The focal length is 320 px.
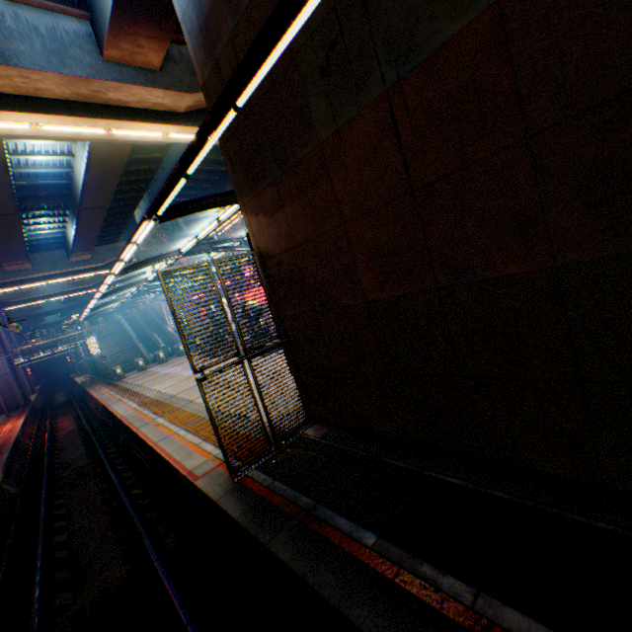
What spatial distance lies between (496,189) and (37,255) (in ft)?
148

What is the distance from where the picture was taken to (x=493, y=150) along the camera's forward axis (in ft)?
12.8

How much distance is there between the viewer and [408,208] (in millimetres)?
4906

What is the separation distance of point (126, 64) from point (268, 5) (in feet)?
34.0

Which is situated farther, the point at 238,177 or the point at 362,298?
the point at 238,177

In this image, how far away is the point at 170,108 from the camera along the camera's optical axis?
47.2ft

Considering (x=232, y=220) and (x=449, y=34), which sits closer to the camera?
(x=449, y=34)

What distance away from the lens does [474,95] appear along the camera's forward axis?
3.86 metres

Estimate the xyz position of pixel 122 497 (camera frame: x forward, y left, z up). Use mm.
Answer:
(9656, 5899, -5537)

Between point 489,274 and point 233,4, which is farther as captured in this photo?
point 233,4

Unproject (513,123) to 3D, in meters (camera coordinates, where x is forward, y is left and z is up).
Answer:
(3.67, -2.30, 2.23)

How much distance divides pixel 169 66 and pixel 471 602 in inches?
736

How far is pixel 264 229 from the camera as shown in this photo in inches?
305

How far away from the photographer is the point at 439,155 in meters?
4.35

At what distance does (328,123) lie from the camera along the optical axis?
5496 mm

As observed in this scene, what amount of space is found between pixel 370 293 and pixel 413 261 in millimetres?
1098

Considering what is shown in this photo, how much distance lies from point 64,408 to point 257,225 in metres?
35.7

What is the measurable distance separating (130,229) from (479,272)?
47246 mm

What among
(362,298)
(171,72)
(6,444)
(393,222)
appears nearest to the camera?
(393,222)

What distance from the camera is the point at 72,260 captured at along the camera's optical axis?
119 feet

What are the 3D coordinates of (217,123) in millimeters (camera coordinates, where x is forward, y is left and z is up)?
(5000, 1555, 3039)

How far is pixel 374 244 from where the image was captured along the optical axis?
5.55 m

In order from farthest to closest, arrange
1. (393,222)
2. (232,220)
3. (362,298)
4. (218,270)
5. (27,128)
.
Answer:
(232,220) > (27,128) > (218,270) > (362,298) > (393,222)
